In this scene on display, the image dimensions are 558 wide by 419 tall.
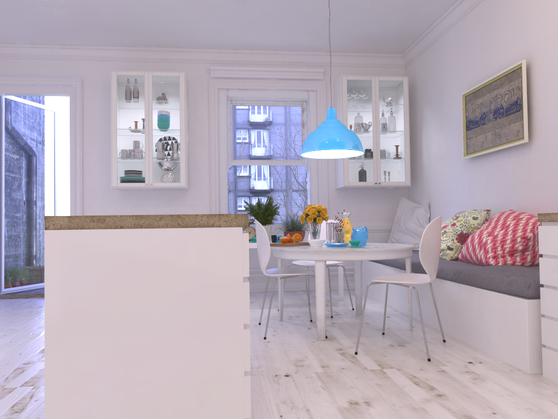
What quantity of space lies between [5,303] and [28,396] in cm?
336

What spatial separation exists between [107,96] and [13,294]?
8.31 feet

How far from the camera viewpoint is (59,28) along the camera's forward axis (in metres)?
5.15

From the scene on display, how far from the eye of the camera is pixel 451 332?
3.41m

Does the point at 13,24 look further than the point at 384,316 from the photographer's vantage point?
Yes

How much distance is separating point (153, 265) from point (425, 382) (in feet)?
5.21

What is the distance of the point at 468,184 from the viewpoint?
4.63 metres

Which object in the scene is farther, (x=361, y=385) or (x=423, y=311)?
(x=423, y=311)

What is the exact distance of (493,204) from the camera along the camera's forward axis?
4197 millimetres

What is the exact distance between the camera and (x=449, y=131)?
197 inches

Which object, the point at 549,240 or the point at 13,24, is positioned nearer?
the point at 549,240

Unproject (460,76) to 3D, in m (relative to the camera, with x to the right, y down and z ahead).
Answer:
(1.79, -1.31, 4.76)

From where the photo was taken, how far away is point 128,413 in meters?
1.56

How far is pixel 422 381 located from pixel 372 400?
1.26 feet

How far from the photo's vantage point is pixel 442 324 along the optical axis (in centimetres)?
356

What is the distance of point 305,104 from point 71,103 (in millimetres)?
2838

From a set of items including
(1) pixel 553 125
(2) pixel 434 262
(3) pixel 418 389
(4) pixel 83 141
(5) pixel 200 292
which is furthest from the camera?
(4) pixel 83 141

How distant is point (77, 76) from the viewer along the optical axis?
5711 mm

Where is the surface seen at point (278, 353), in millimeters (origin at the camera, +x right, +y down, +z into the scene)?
(-5, 899, 3014)

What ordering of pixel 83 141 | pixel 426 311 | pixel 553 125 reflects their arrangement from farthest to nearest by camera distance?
pixel 83 141 > pixel 426 311 > pixel 553 125

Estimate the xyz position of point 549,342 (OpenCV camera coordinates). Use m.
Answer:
(1.37, 0.67, 2.46)

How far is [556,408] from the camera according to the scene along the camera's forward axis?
2.07m

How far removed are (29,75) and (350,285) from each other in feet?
15.0
